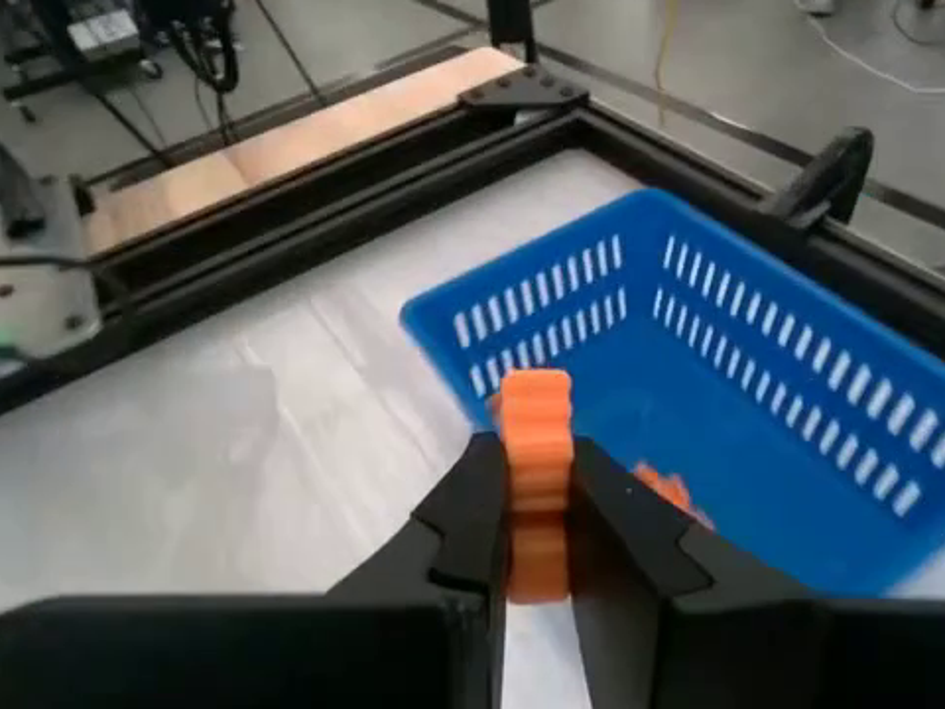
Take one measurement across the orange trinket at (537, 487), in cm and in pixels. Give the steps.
Real size ≈ 3.8 cm
Edges: (531, 369), (544, 601)
Size in the image = √((544 − 531)² + (601 − 369)²) = 232 px
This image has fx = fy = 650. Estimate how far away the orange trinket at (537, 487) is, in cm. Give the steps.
Distance from the camera = focal length × real size ÷ size in the image = 650 × 3.8 ÷ 232 = 10.6 cm
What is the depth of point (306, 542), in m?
0.236
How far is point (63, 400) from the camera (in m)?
0.302
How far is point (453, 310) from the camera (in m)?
0.225
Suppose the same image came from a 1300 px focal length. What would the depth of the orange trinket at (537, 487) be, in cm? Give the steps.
Distance from the camera = focal length × real size ÷ size in the image = 1300 × 3.8 ÷ 232 = 21.3 cm
